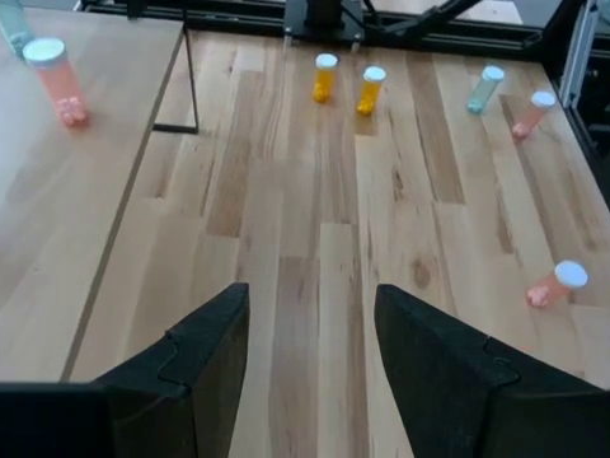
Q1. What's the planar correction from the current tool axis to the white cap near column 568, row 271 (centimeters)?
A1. To line the gripper up with the white cap near column 568, row 271 in its own frame, it should move 26.0 centimeters right and 11.1 centimeters down.

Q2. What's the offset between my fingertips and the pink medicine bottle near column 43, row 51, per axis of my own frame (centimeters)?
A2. It needs 18.3 centimeters left, 7.8 centimeters up and 22.3 centimeters forward.

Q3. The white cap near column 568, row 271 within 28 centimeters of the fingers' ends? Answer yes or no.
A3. no

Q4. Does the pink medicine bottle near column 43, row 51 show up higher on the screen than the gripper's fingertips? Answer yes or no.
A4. Yes.

